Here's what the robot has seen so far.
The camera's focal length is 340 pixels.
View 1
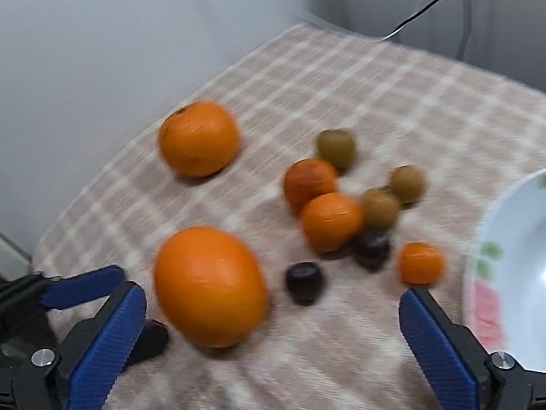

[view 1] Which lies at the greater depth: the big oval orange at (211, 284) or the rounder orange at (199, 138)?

That would be the rounder orange.

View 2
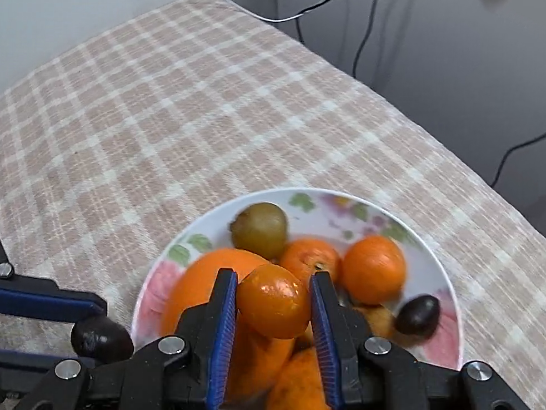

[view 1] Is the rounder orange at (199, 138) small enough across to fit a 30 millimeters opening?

No

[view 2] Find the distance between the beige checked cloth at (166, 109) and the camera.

The camera is 303 millimeters from the beige checked cloth at (166, 109).

